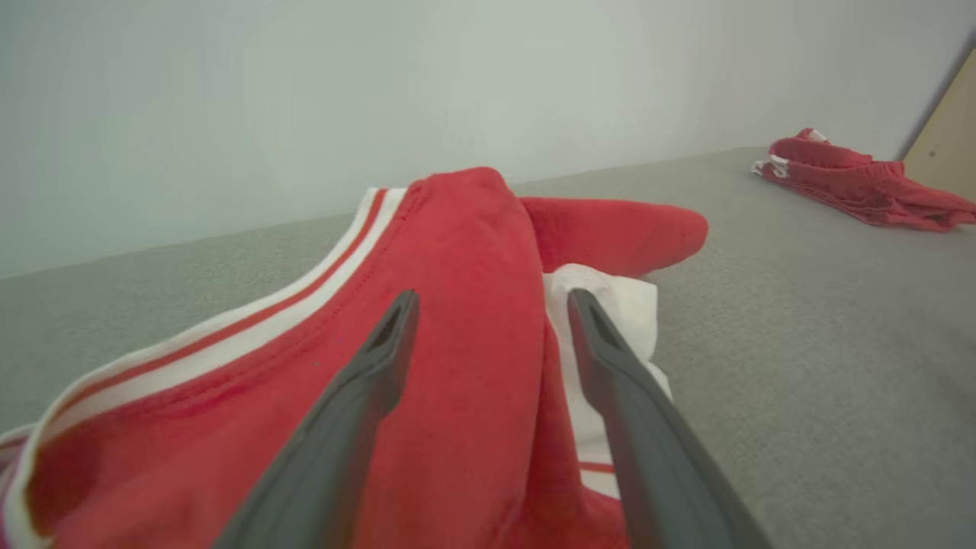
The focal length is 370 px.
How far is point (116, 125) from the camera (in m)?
0.350
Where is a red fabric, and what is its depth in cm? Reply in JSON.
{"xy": [862, 185], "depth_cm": 32.4}
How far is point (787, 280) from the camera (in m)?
0.258
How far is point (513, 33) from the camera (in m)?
0.445
